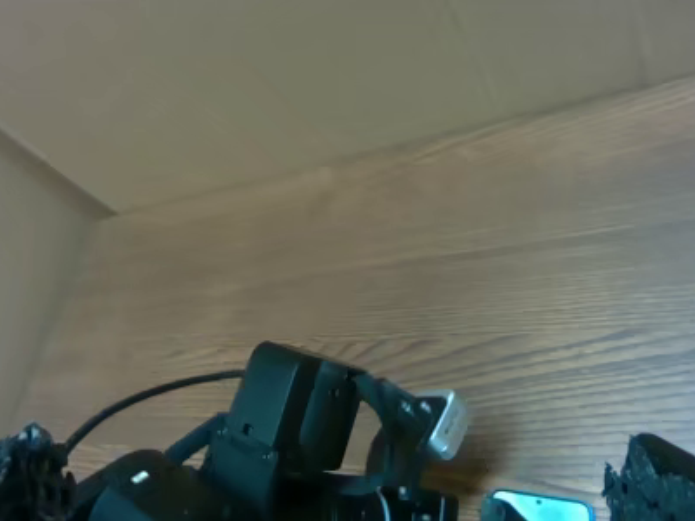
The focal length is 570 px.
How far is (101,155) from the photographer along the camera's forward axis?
827 mm

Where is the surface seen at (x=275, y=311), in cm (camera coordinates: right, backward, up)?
(-8.4, -66.5, -6.0)

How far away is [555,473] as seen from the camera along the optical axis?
43.1 cm

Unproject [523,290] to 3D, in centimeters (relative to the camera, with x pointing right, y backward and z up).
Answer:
(16.2, -51.6, -2.8)

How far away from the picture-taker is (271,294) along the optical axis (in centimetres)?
68.3

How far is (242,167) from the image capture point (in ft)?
2.585

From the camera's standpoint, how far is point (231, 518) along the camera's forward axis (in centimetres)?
26.9

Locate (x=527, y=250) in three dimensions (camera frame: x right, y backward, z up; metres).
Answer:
(0.170, -0.532, 0.009)

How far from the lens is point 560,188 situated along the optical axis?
54.5cm

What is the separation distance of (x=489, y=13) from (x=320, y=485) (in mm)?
435

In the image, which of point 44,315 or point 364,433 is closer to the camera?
point 364,433

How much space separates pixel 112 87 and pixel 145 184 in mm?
204

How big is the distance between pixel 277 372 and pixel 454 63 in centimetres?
40.7

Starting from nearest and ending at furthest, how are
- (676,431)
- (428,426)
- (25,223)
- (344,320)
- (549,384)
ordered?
(428,426) < (676,431) < (549,384) < (344,320) < (25,223)

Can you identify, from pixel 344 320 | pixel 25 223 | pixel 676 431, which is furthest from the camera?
pixel 25 223

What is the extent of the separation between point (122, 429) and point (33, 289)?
343 millimetres

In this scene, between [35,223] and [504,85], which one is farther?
[35,223]

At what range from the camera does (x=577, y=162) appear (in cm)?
54.9

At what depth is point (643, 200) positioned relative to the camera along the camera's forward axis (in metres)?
0.496

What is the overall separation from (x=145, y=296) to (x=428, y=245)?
44.3 centimetres

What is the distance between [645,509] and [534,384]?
0.403 m

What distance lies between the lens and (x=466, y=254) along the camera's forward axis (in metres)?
0.565
